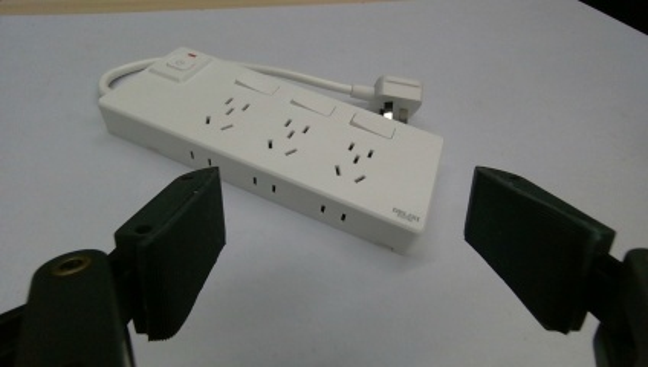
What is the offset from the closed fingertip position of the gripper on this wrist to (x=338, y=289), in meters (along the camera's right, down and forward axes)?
(-0.002, 0.047, 0.058)

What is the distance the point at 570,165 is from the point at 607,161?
42 mm

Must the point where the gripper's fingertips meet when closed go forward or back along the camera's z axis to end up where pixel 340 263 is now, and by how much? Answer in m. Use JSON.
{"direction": "forward", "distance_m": 0.068}

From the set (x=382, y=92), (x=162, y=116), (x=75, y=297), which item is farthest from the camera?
(x=382, y=92)

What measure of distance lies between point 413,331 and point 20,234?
204 mm

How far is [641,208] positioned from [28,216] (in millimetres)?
400

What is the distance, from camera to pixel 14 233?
0.553ft

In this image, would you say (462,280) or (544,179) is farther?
(544,179)

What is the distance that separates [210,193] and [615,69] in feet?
1.66

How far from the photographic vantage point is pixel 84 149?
0.21 meters

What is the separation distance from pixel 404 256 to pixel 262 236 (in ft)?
0.27

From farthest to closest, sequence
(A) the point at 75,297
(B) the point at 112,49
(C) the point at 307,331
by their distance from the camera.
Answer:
(B) the point at 112,49
(C) the point at 307,331
(A) the point at 75,297

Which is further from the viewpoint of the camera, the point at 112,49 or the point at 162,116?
the point at 112,49

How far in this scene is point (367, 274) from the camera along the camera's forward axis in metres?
0.18

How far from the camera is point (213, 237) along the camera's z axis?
94mm

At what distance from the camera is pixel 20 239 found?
0.17 metres

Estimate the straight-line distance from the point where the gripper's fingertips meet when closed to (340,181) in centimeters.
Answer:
7.4

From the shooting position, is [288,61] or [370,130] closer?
[370,130]

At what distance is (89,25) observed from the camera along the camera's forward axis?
0.30 metres

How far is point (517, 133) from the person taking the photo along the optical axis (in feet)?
0.93

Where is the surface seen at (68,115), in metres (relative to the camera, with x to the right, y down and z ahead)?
(-0.177, -0.047, 0.227)

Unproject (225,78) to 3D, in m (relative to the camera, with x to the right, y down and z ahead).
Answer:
(-0.071, -0.075, 0.236)

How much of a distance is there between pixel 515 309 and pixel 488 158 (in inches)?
4.70

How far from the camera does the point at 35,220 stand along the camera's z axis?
17.4 centimetres

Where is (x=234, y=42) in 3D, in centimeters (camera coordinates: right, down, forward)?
(-8.6, -13.6, 31.8)

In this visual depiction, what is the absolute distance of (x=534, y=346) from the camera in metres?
0.17

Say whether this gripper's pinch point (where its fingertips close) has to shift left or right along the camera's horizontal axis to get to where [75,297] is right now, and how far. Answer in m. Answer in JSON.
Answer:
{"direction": "left", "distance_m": 0.052}
